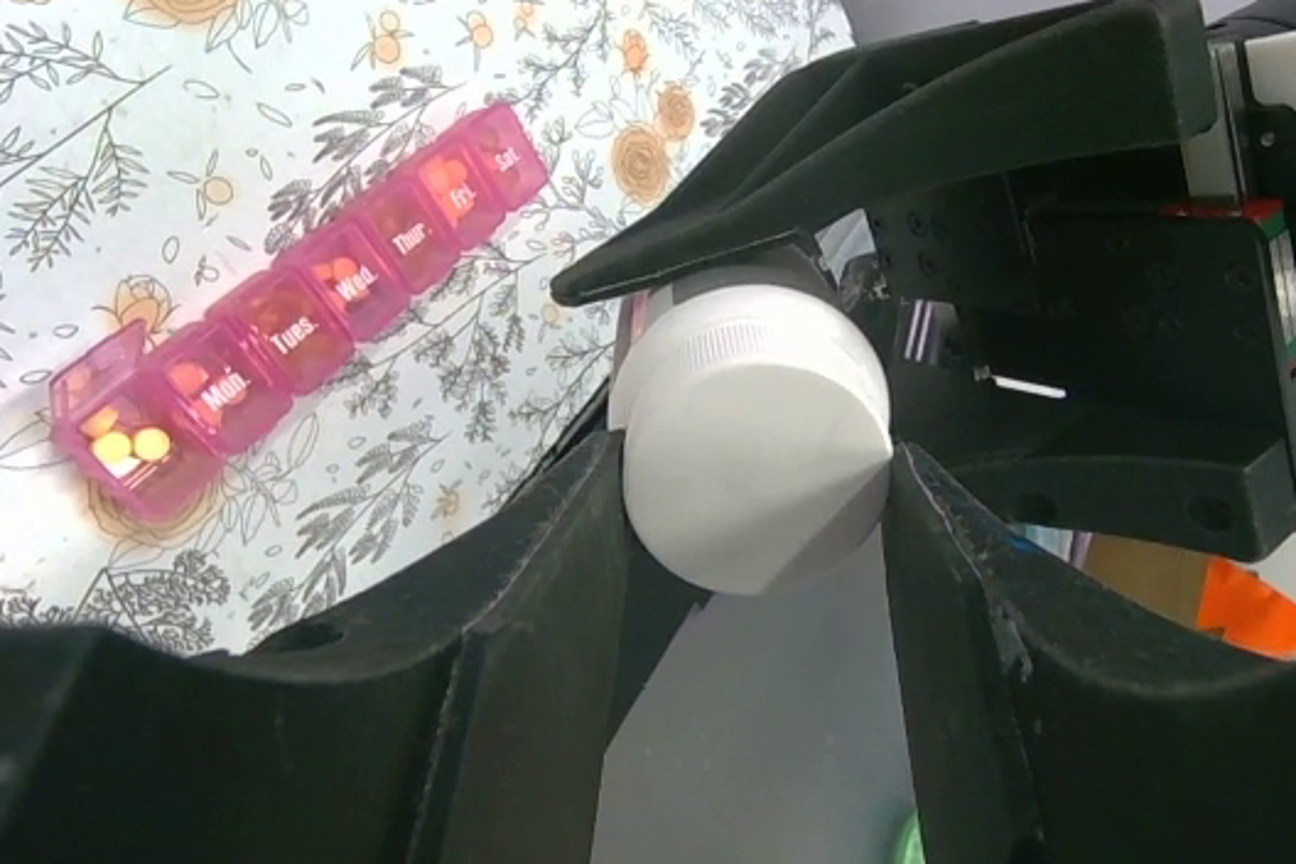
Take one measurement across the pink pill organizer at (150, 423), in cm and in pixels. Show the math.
Actual span ≈ 19.5 cm
Edge pixels: (83, 467), (531, 148)
Apparent span = √((531 - 83)² + (467 - 148)²) = 550 px
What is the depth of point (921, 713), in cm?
11.3
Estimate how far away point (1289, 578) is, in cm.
226.1
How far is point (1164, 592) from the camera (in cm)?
219.3
